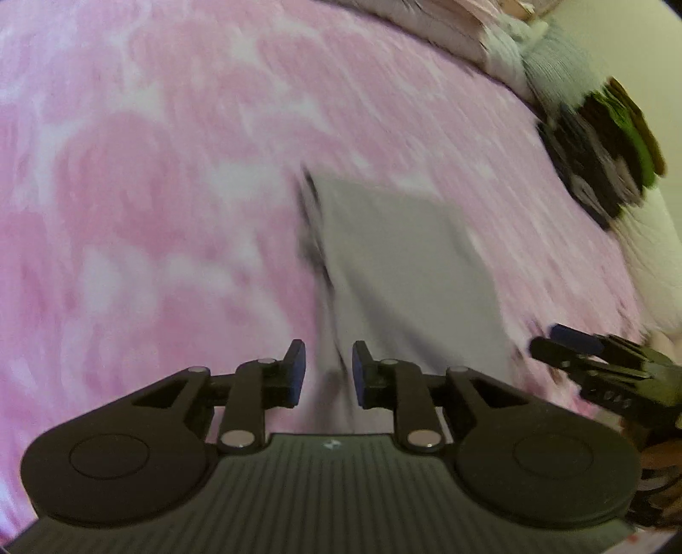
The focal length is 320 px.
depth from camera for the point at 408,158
33.0 centimeters, roughly.

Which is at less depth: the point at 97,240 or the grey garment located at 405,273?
Pretty sure it's the point at 97,240.

